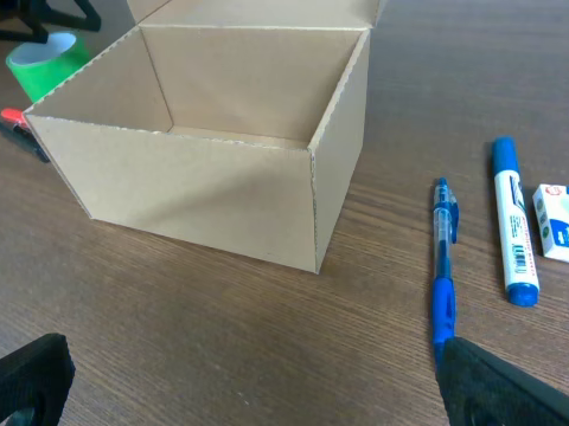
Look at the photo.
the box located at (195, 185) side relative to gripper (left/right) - left
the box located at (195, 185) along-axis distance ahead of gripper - 0.143 m
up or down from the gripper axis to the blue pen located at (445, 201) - down
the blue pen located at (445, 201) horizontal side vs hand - right
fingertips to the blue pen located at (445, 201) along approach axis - 0.172 m
